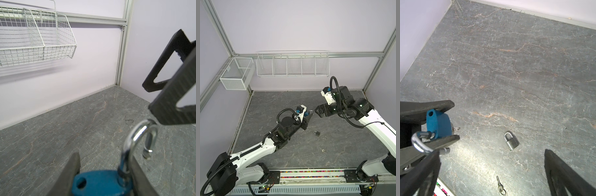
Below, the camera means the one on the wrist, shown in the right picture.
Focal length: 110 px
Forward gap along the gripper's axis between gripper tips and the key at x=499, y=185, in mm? Something like 125 millimeters.
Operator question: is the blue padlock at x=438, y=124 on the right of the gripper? no
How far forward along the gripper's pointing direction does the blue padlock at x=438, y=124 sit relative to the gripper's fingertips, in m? Something like 0.046 meters.
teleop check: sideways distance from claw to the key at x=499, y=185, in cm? 2.7 centimeters right to line up with the key at x=499, y=185.
